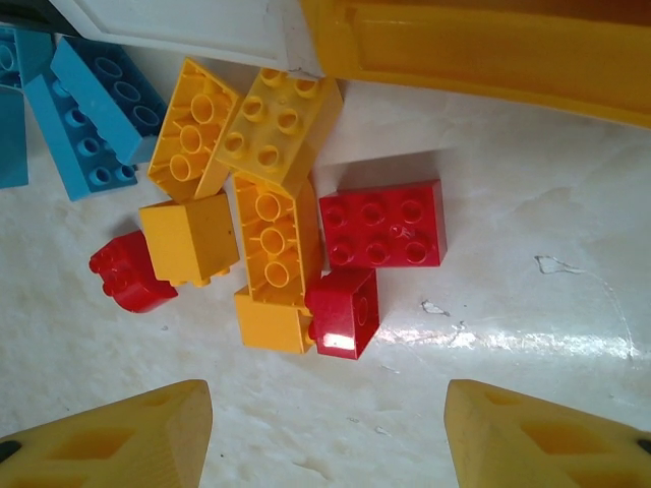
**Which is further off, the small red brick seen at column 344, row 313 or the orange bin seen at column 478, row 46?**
the small red brick

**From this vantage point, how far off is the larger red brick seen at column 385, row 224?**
6.3 inches

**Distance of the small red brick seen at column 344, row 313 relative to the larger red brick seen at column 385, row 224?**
1.6 inches

